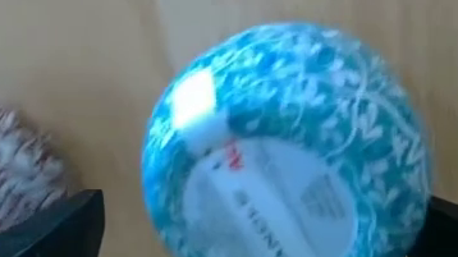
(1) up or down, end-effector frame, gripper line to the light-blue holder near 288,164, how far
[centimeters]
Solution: 2.6 centimeters up.
